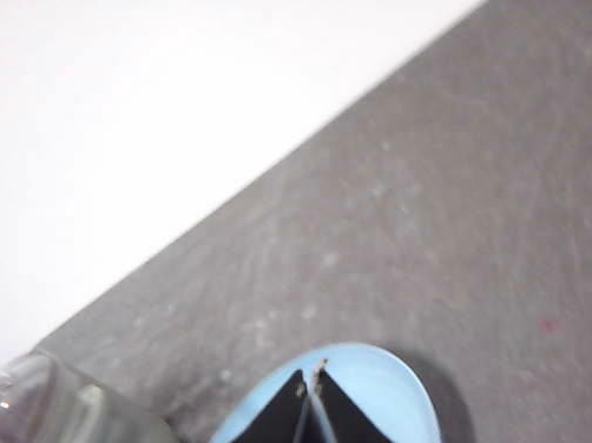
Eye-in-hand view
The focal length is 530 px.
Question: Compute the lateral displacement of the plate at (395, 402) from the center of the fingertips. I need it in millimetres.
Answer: Right by 53 millimeters.

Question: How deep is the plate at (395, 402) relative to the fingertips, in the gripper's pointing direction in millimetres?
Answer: 160 millimeters.

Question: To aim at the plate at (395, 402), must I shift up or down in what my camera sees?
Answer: Down.

